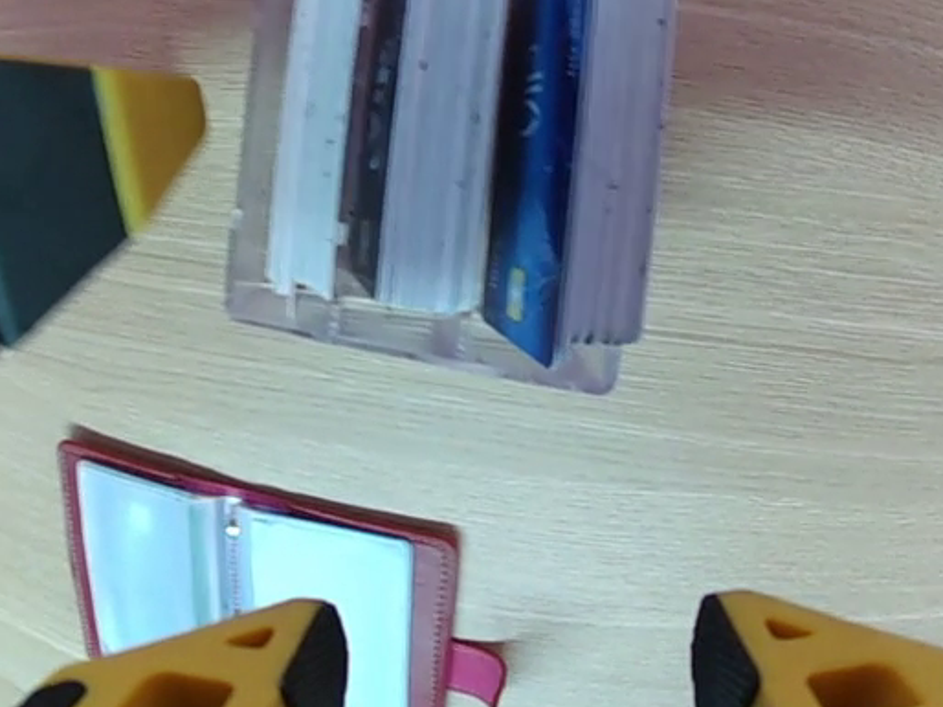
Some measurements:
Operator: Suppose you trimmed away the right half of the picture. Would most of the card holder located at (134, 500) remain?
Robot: Yes.
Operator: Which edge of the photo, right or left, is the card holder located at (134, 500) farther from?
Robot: Right.
